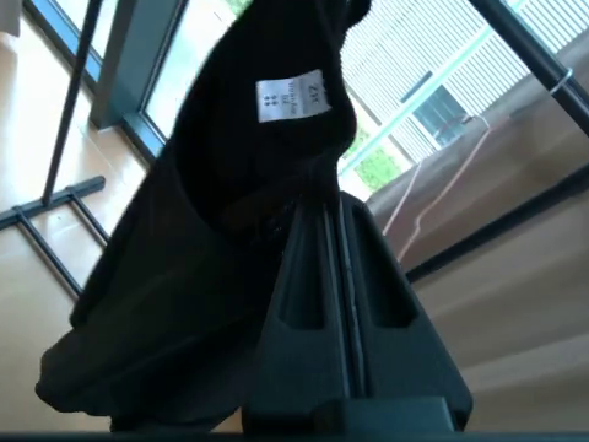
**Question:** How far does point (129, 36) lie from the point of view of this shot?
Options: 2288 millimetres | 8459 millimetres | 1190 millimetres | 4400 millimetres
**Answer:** 1190 millimetres

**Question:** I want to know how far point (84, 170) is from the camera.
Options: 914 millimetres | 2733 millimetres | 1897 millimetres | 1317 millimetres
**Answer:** 1317 millimetres

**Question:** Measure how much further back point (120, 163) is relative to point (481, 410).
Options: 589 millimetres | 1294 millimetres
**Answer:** 589 millimetres

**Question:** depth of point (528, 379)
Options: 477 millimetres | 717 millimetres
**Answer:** 717 millimetres

